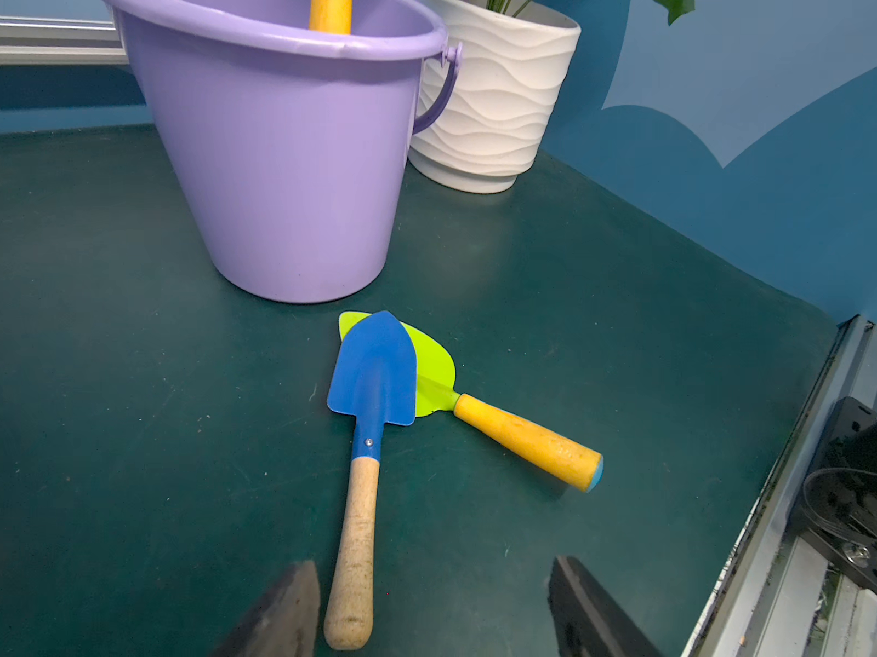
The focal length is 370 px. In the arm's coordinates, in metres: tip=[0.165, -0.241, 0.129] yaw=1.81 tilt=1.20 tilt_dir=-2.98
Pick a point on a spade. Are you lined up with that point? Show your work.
Spade: at (374, 370)
Spot straight below the gripper: (388, 625)
Gap right in the image ≈ -0.023 m
Gap up in the image ≈ 0.129 m
Image right, in the arm's axes = (cos(yaw), sin(yaw)) = (cos(1.81), sin(1.81)) = (-0.237, 0.972)
Image up, in the arm's axes = (-sin(yaw), cos(yaw)) = (-0.972, -0.237)
Move = gap right * image right + gap up * image up = -0.023 * (-0.237, 0.972) + 0.129 * (-0.972, -0.237) = (-0.120, -0.053) m
Goal = tip + move = (0.165, -0.241) + (-0.120, -0.053) = (0.045, -0.294) m
Length of the move = sqrt((-0.120)^2 + (-0.053)^2) = 0.131 m
Lined up (within 0.02 m)? 0.131 >= 0.02, so no
